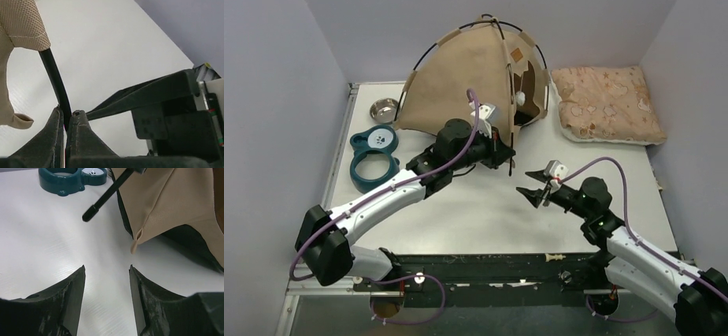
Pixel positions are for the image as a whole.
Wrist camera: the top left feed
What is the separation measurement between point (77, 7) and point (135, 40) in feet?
0.54

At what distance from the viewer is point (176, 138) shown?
22.8cm

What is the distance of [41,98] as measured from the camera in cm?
41.1

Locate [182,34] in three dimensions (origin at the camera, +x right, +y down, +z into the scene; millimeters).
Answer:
(196, -140, 708)

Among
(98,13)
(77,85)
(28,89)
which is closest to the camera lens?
(28,89)

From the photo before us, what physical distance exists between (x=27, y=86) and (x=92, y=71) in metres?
0.14

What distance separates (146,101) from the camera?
0.731 ft

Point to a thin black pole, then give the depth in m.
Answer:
(55,76), 0.124 m

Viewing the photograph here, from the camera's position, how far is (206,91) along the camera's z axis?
21.0 centimetres

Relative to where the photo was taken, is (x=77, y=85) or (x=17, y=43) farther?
(x=77, y=85)

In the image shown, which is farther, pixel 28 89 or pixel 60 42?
pixel 60 42

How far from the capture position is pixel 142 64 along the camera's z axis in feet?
1.93

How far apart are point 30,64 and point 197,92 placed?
12.18 inches

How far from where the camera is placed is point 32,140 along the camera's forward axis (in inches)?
3.62

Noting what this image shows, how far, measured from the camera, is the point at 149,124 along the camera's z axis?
0.25 m

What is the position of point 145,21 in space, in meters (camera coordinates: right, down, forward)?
(0.088, -0.166, 0.660)

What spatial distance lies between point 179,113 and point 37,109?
256mm

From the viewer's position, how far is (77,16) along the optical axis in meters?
0.53
